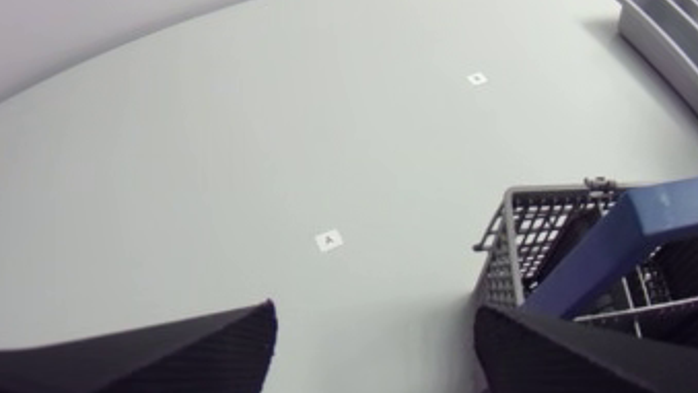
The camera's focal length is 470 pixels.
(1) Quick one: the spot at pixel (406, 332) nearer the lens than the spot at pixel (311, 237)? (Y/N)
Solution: Y
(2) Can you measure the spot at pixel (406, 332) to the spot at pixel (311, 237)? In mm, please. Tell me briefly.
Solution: roughly 102 mm
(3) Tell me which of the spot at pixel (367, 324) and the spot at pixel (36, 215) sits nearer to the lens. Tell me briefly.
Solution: That's the spot at pixel (367, 324).
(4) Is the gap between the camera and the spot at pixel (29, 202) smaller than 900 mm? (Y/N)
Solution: Y
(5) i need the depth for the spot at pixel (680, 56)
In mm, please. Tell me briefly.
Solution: It's 403 mm away.
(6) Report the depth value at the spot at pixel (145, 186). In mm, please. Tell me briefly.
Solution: Looks like 392 mm.
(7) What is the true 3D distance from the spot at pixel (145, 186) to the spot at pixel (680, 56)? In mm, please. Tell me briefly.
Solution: Around 565 mm, point to point.
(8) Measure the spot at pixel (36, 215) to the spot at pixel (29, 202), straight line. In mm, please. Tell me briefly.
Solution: My estimate is 22 mm.
